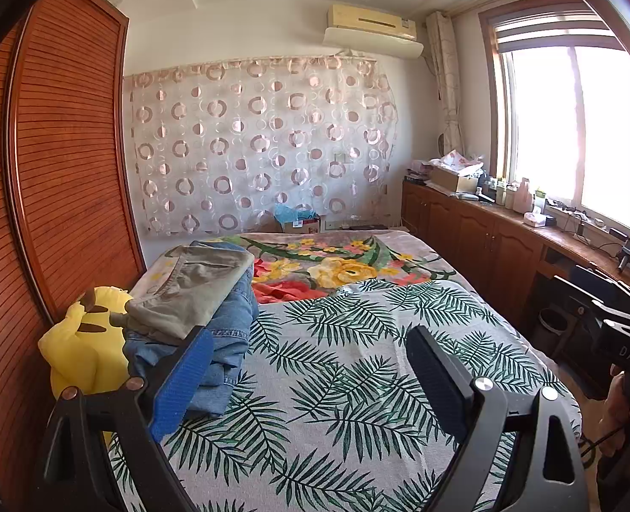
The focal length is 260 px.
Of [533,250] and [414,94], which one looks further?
[414,94]

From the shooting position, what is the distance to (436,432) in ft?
0.778

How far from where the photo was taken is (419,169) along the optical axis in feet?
6.696

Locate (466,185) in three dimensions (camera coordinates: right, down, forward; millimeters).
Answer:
(1090, -511, 1626)

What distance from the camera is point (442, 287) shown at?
54.3 centimetres

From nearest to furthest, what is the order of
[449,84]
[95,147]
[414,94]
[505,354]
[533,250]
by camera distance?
[505,354] < [95,147] < [533,250] < [449,84] < [414,94]

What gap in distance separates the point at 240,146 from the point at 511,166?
83.39 inches

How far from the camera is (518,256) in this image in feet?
3.751

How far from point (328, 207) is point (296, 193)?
0.294 m

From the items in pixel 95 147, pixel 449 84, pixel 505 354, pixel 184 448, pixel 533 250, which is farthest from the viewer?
pixel 449 84

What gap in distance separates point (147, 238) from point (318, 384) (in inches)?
87.69

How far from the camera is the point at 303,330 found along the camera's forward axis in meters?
0.425

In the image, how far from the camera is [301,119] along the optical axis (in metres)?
1.871

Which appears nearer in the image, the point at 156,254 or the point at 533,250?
the point at 533,250

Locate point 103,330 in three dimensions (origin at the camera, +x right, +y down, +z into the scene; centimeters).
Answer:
(-51.0, 17.9, 46.6)

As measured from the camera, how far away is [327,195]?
2141 millimetres

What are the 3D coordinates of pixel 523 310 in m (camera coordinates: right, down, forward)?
(1.177, 0.300, 1.113)

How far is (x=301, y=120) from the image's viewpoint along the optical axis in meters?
1.873

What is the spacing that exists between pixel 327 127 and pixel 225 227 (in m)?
1.163

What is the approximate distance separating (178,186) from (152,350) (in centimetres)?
197.5

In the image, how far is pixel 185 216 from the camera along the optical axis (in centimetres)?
197.7

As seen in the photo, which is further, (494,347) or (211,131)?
(211,131)

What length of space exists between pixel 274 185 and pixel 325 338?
1811mm
